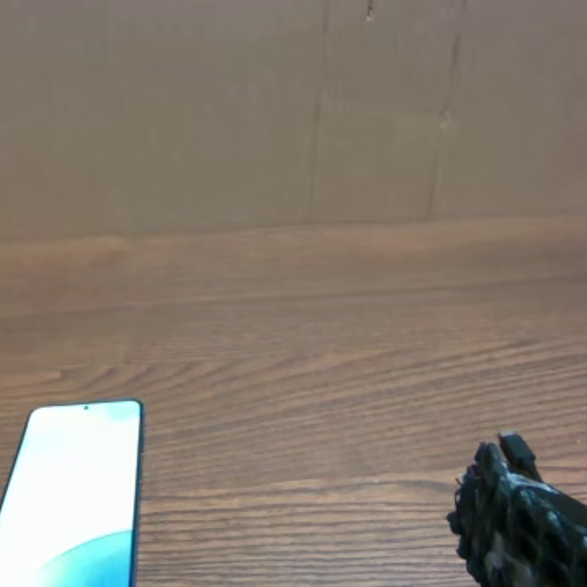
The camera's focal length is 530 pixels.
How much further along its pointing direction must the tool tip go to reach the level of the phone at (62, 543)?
~11.5 cm.

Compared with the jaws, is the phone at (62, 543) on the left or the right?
Left.

